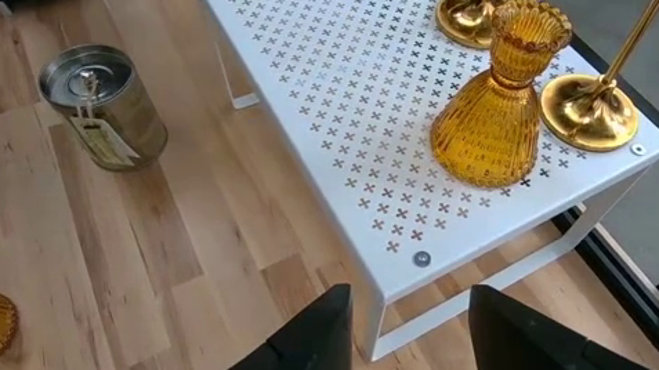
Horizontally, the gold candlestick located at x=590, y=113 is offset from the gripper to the right.
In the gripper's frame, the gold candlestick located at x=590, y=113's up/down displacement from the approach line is two centimetres up.
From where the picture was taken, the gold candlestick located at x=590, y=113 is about twenty-nine centimetres away.
